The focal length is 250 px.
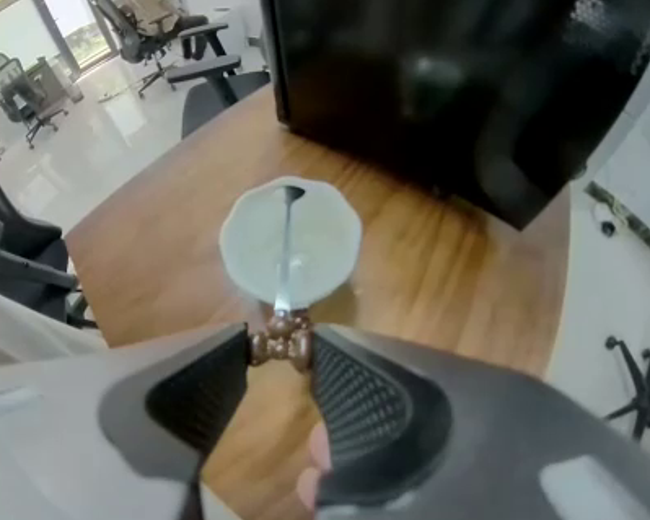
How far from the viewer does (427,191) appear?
30.5cm

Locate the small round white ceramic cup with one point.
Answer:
(329,237)

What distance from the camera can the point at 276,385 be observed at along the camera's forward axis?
0.212 meters

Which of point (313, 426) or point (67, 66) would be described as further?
point (67, 66)

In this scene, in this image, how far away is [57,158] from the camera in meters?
1.455

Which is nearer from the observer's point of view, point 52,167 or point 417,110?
point 417,110

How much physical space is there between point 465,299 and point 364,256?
115 mm

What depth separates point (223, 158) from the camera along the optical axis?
1.057 feet

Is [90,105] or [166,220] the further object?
[90,105]

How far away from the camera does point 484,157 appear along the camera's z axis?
215 mm

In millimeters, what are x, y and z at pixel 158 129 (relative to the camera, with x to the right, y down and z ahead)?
(-1419, -1093, 1597)

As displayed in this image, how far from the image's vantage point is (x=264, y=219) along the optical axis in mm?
199

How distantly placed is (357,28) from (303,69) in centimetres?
9.1

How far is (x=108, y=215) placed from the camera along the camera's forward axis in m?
0.272

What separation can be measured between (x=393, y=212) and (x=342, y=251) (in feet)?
0.462

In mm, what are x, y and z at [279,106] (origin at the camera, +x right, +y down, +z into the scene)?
(-62, -226, 313)

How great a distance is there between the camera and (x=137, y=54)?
132.9 cm

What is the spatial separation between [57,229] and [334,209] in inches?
38.88
